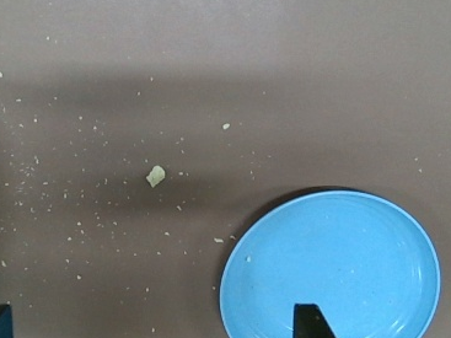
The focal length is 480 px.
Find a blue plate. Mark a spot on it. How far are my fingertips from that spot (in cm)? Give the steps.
Where the fingertips would meet: at (154, 314), depth ≈ 16.4 cm
Blue plate: at (343, 251), depth ≈ 43.4 cm
Ahead = object depth - fingertip depth = 43.4 - 16.4 = 27.0 cm
Right of the fingertips ≈ 15.5 cm
Down from the fingertips ≈ 4.5 cm
Total distance = √(ahead² + right² + down²) = √(27.0² + 15.5² + 4.5²) = 31.5 cm
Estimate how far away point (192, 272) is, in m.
0.443
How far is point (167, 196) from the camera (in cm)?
42.5
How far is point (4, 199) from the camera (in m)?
0.424
